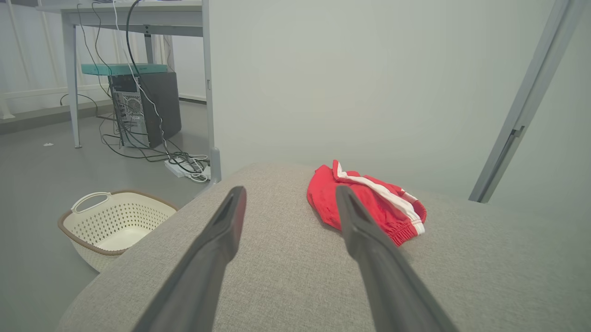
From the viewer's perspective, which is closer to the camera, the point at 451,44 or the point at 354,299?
the point at 354,299

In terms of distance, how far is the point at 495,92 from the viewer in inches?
24.56

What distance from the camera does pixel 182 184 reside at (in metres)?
1.21

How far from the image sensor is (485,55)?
1.970ft

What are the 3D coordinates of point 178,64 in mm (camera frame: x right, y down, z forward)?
(-1608, -1350, 3138)

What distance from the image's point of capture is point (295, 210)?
1.231 feet

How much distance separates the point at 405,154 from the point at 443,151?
0.371 feet

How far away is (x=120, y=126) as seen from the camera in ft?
4.89

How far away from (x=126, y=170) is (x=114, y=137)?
2.182 ft

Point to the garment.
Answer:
(374, 207)

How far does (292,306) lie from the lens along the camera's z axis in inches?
9.05

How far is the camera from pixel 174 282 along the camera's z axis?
0.06 metres

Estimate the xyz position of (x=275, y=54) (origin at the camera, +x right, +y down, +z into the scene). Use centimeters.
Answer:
(-6.4, -36.2, 76.7)

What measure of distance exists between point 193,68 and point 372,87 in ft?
10.18

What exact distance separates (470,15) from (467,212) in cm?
52.7

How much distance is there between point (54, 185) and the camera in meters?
1.12

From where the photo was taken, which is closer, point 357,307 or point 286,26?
point 357,307
